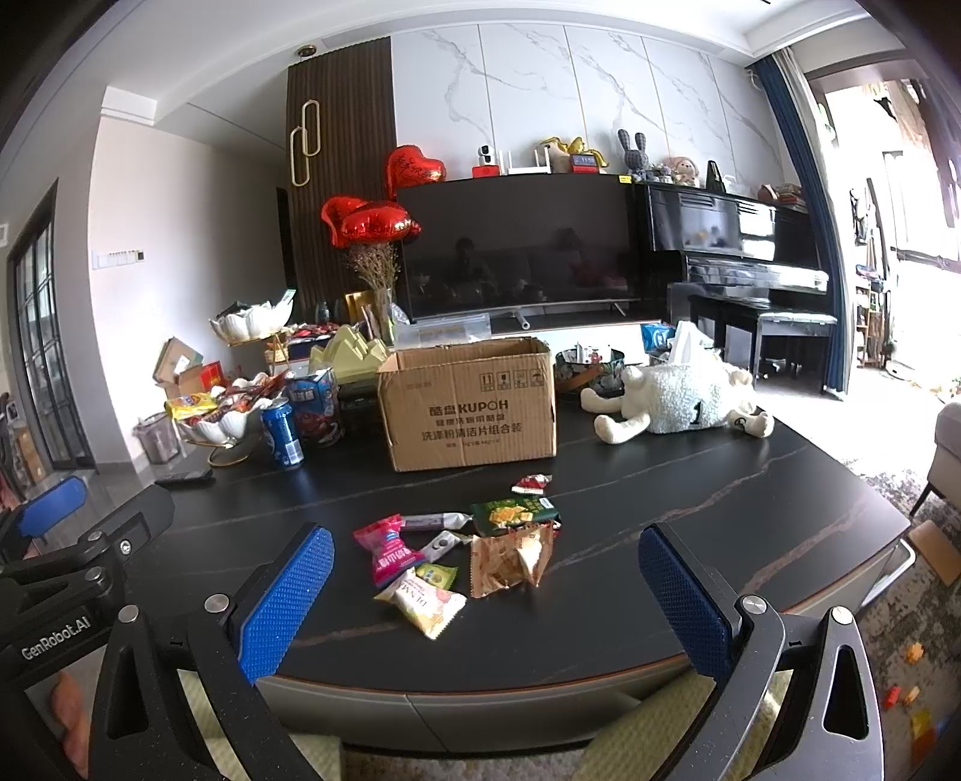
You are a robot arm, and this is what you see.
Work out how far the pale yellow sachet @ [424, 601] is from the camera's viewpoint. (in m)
around 0.288 metres
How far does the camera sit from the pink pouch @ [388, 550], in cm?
around 34.4 centimetres
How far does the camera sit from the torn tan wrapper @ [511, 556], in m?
around 0.306 metres
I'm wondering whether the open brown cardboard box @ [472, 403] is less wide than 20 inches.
yes
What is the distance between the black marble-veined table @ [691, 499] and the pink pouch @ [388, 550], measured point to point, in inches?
around 13.8 inches
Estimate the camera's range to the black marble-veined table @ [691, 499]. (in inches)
around 15.4 inches
